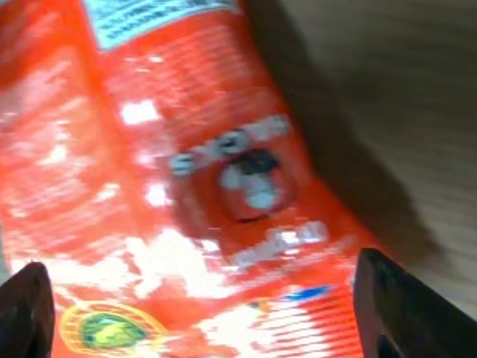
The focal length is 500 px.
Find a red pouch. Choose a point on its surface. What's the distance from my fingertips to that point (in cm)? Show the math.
Where the fingertips would meet: pixel (189, 300), depth ≈ 9.5 cm
Red pouch: pixel (158, 192), depth ≈ 13.6 cm
Ahead = object depth - fingertip depth = 13.6 - 9.5 = 4.1 cm
Right of the fingertips ≈ -0.8 cm
Down from the fingertips ≈ -1.4 cm
Distance = √(ahead² + right² + down²) = √(4.1² + (-0.8)² + (-1.4)²) = 4.4 cm
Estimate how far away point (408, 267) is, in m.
0.146
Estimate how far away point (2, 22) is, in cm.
15.2
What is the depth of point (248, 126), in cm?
13.2
